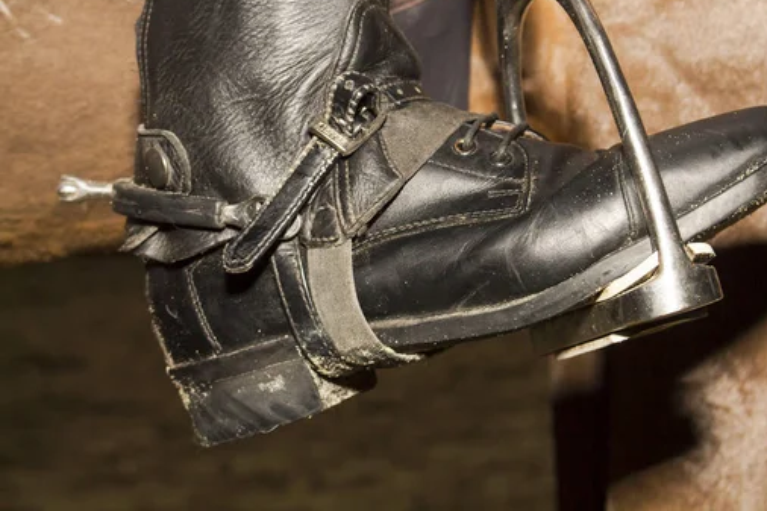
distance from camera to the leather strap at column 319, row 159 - 863 mm
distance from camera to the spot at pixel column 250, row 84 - 895 mm
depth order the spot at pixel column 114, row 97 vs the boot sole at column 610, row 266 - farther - the spot at pixel column 114, row 97
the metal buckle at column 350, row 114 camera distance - 868 mm
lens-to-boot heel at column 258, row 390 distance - 910 mm
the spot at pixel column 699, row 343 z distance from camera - 1031 mm
